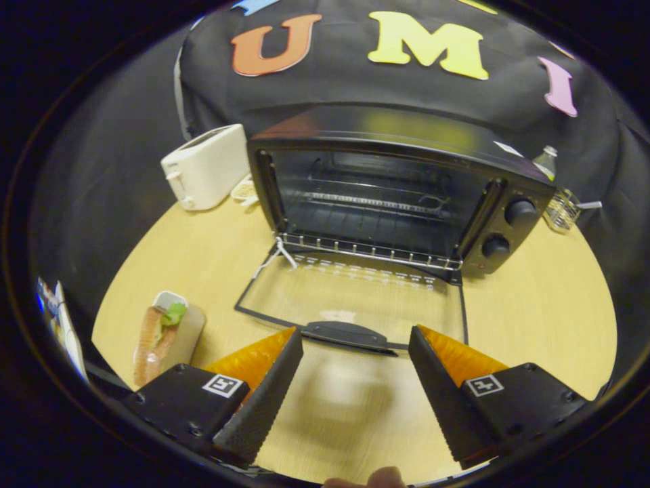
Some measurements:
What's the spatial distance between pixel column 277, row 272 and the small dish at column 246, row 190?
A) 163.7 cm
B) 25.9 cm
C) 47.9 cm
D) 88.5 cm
B
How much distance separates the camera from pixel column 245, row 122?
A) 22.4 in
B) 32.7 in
A
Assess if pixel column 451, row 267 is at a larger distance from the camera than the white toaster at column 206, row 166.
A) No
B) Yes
A
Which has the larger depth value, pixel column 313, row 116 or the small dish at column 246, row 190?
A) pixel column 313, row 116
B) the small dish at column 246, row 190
B
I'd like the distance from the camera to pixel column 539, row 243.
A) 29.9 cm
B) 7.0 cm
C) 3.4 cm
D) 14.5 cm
A
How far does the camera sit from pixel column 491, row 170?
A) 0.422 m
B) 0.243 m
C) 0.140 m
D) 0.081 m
C
